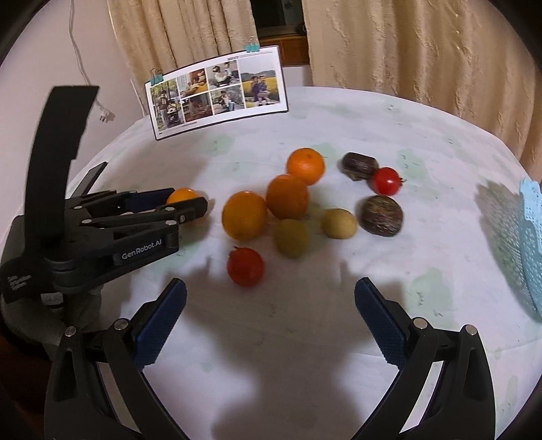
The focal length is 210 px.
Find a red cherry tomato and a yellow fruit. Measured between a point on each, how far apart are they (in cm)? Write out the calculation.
Red cherry tomato: pixel (245, 266), depth: about 13.7 cm
Yellow fruit: pixel (290, 236), depth: about 14.8 cm
Gap in the image plane: about 3.7 cm
Depth gap = 14.8 - 13.7 = 1.1 cm
Total distance = sqrt(gap in the image plane^2 + depth gap^2) = sqrt(3.7^2 + 1.1^2) = 3.9 cm
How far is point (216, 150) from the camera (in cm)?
29.6
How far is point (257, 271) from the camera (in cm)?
13.7
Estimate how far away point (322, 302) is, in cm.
13.0
